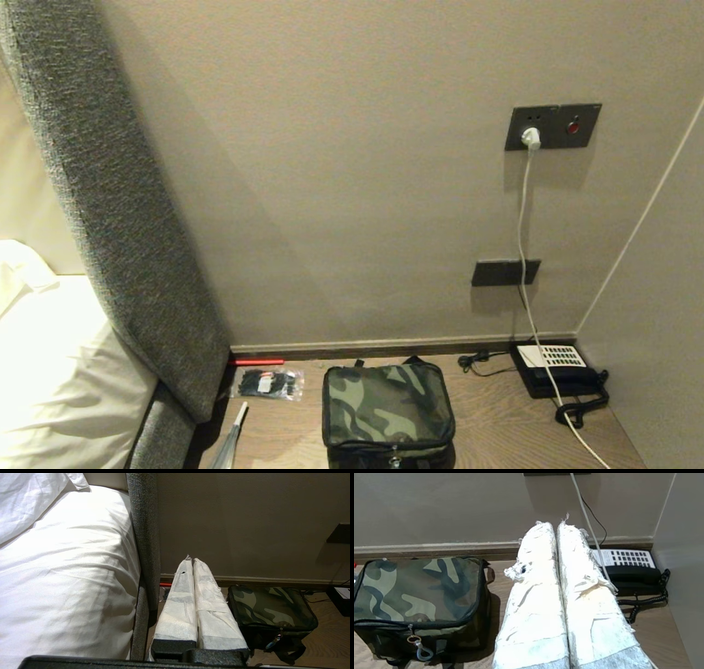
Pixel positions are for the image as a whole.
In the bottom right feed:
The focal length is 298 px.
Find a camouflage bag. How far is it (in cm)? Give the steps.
Position in the image: (417, 591)
Edge pixels: (414, 657), (417, 558)
Size in pixels = √((417 − 414)² + (657 − 558)²) = 99 px
Physical size ≈ 25.0 cm
Distance = focal length × physical size / size in pixels = 298 × 25.0 / 99 = 75.3 cm
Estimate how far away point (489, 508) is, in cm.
85.8
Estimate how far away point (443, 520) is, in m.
0.90
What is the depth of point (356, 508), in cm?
85.6
